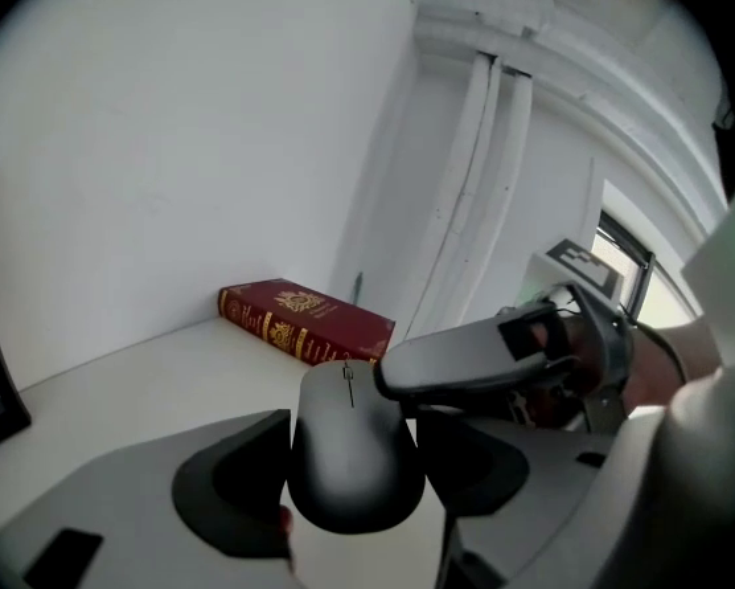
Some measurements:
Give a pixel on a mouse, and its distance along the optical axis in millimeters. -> (x=353, y=449), 64 mm
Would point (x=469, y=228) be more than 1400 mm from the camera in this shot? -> nope
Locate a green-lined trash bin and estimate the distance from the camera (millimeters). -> green-lined trash bin not found
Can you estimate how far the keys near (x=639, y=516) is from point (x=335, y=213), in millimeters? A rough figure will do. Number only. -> keys not visible
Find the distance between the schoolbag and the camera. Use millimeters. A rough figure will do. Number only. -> no schoolbag visible
